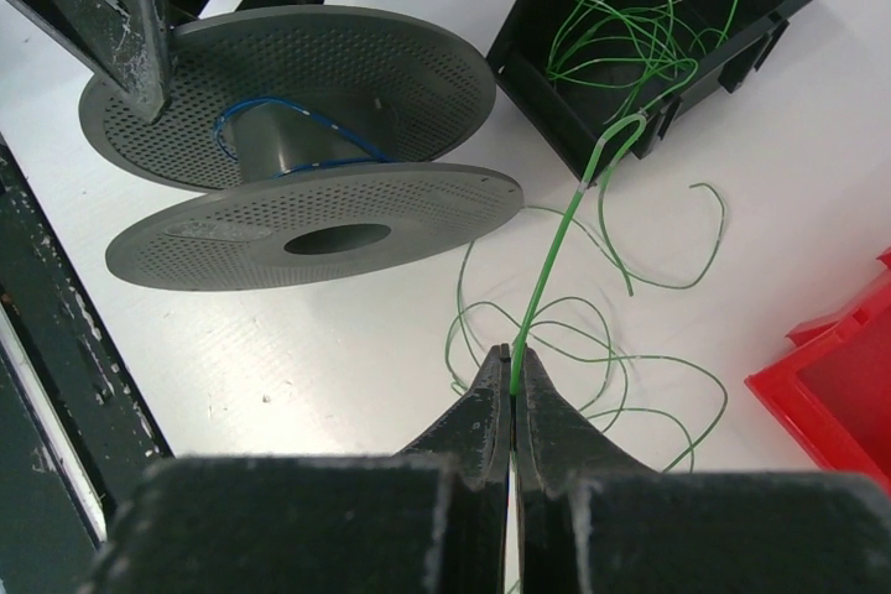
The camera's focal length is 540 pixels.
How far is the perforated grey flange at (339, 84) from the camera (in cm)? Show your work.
Actual size: about 17.4 cm
Endpoints: (80, 120), (486, 64)
Apparent size = sqrt((486 - 80)^2 + (120 - 64)^2) = 410 px
Depth = focal length * actual size / apparent size = 540 * 17.4 / 410 = 22.9 cm
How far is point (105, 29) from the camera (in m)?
0.19
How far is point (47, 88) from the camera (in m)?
0.41
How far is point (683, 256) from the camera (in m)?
0.38
